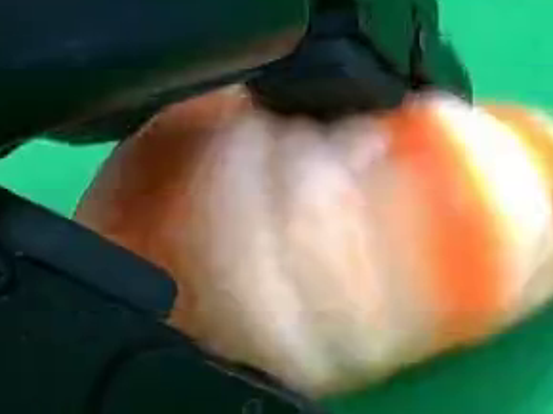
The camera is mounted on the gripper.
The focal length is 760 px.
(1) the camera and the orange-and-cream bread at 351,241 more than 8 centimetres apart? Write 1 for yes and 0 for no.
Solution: 1
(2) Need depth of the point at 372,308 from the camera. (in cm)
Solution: 12.5 centimetres
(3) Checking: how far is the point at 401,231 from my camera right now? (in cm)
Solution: 12.5 centimetres
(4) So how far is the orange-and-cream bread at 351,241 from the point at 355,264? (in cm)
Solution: 0.4 centimetres
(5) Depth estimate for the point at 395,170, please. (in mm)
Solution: 126 millimetres
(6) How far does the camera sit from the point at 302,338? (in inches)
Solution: 4.9 inches
